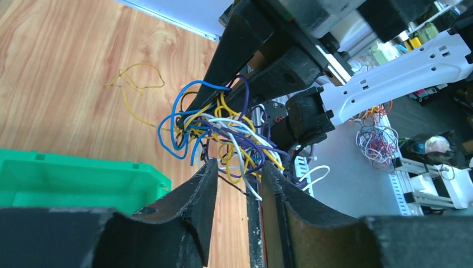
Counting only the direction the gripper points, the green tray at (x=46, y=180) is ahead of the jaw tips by 5.0 cm.
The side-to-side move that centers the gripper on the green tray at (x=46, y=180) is 21.8 cm left.
